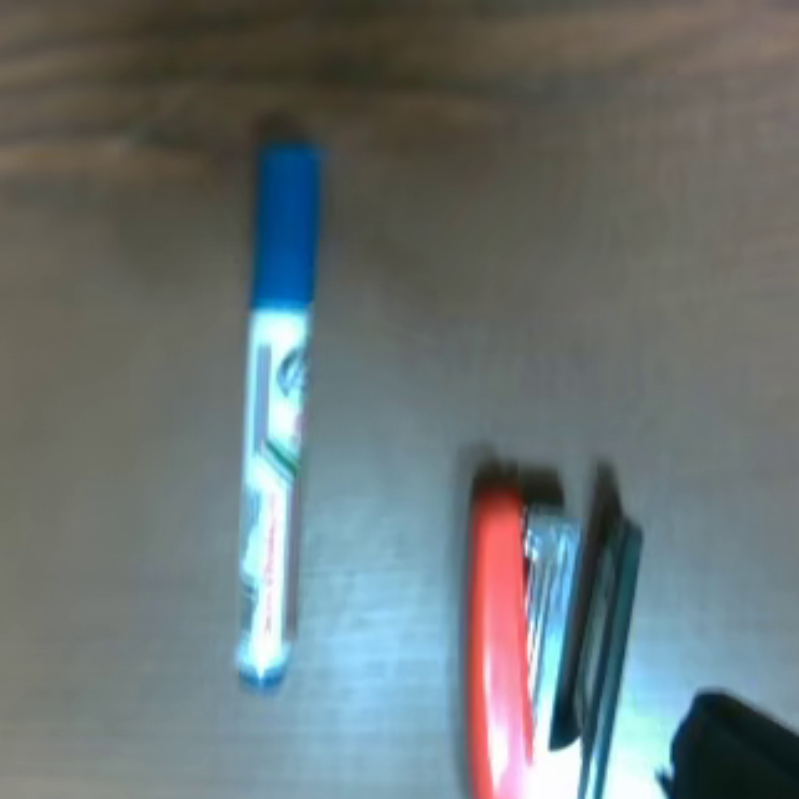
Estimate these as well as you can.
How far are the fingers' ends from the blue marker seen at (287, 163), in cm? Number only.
14.0
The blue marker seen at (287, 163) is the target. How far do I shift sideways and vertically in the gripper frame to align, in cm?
right: 0.1, up: 4.9
